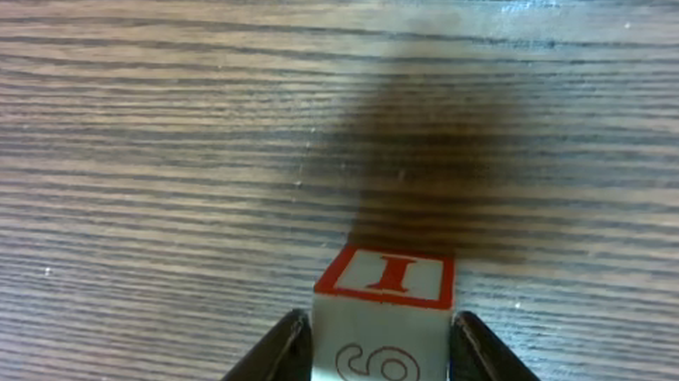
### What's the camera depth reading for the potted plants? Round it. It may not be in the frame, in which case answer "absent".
absent

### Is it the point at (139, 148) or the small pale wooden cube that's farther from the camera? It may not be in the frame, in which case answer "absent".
The point at (139, 148).

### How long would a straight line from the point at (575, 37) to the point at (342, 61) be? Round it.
6 centimetres.

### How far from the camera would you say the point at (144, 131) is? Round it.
13 centimetres.

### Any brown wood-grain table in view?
Yes.

